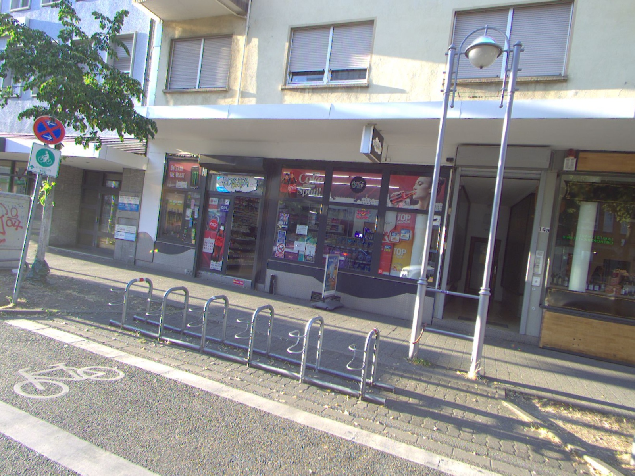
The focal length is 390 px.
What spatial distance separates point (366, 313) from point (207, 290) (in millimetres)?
3688

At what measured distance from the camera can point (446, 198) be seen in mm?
8100

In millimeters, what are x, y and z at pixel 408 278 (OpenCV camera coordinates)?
(1997, 864, 8540)

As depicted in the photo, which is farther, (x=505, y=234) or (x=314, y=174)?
(x=505, y=234)

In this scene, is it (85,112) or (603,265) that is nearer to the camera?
(85,112)

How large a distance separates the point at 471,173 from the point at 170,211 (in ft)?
26.6

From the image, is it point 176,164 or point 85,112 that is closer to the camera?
point 85,112

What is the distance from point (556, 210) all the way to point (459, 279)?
6.16 m

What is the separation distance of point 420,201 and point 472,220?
5652mm

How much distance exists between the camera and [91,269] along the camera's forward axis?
401 inches

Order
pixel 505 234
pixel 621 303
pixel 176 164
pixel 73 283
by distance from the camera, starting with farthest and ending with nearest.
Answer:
pixel 505 234
pixel 176 164
pixel 73 283
pixel 621 303

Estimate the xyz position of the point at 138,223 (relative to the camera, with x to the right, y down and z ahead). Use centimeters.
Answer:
(-531, -39, 1169)

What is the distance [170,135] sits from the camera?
10707 mm

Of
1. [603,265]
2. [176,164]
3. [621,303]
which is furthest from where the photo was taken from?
[603,265]

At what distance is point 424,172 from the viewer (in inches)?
330

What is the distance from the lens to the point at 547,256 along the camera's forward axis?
747 cm

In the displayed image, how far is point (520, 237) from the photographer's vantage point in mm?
10530

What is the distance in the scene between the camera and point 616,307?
686 cm

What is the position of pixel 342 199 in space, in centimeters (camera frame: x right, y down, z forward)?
(58, -86, 914)

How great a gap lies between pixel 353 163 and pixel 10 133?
13231 millimetres

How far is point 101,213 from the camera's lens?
13.8 m

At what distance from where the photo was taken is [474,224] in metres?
13.1

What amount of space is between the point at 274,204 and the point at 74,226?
861 cm
